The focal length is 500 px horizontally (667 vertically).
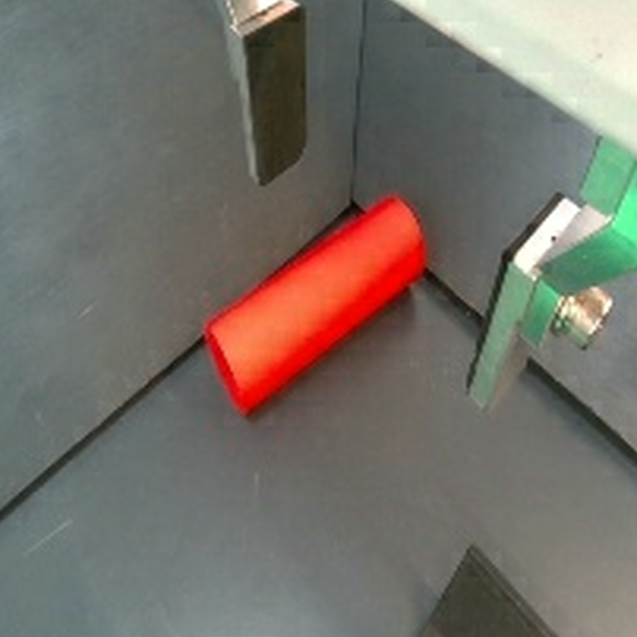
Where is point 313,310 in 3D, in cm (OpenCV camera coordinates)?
(-0.3, -0.3, 32.0)

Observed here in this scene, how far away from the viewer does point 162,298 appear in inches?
13.32

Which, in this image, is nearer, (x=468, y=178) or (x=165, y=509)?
(x=165, y=509)

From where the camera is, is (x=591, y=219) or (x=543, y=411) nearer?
(x=591, y=219)

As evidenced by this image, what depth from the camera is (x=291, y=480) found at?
0.998 ft

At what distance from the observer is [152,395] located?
0.338 meters

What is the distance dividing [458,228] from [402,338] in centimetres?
7.4

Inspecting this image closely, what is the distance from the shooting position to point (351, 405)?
32.8 cm

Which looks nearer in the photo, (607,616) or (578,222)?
(578,222)

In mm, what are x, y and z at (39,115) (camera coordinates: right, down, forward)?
(-166, -91, 304)

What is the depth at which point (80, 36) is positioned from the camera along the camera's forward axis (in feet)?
1.033

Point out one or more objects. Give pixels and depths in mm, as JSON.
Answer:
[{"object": "red cylinder", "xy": [313, 301], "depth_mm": 321}]

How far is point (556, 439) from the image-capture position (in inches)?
12.20

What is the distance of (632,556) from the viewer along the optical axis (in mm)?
271

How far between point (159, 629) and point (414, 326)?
0.722 ft

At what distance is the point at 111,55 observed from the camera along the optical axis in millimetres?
323

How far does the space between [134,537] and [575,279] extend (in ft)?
0.886

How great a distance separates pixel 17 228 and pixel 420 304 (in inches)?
10.43
